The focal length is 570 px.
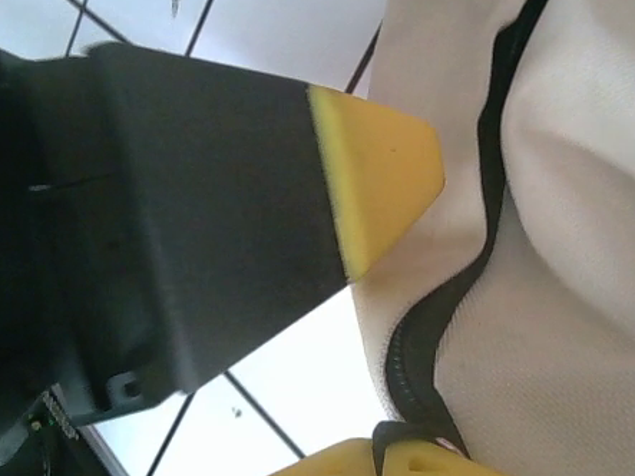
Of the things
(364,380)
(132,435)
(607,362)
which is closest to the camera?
(607,362)

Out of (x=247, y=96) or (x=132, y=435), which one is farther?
(x=132, y=435)

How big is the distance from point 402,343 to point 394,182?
0.057 m

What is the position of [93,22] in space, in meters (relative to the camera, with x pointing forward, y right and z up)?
(0.346, -0.130, 0.126)

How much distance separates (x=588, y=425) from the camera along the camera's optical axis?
136mm

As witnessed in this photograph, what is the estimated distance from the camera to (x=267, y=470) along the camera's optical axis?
0.853 feet

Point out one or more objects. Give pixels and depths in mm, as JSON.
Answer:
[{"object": "black zipper", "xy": [488, 184], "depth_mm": 163}]

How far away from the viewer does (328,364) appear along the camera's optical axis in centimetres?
24.0

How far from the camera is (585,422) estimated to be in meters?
0.137

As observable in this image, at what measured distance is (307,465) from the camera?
0.079 metres

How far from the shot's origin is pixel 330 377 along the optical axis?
23.9cm

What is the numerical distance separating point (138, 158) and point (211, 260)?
1.9 cm

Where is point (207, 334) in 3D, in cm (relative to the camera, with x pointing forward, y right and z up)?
(9.4, -1.8, -1.6)

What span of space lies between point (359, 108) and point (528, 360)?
0.282 feet

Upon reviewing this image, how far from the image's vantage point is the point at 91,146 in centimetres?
9.4

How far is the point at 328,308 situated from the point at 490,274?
0.094m

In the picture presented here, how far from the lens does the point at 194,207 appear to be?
0.303ft

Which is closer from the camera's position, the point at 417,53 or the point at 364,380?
the point at 417,53
